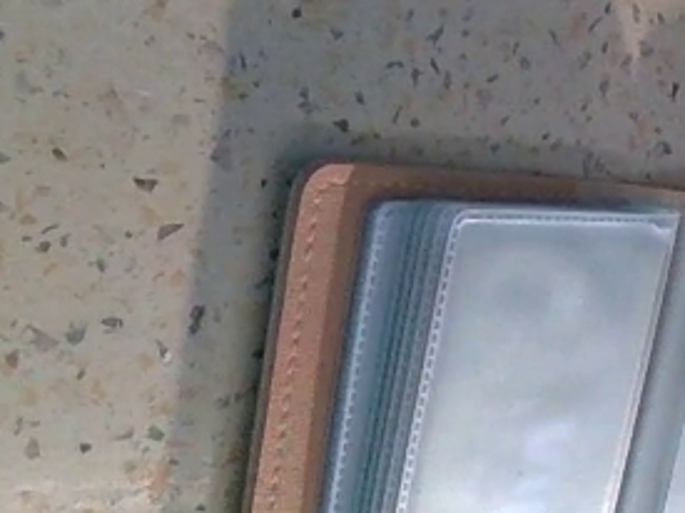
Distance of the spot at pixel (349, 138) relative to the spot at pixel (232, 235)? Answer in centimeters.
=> 2.3
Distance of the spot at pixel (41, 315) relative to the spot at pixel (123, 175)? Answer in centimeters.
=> 2.1
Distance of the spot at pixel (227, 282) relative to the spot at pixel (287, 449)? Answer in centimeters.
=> 2.7
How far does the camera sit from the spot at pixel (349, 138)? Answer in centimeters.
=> 14.9
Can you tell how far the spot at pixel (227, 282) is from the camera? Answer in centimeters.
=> 14.5
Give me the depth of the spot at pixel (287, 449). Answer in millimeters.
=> 151
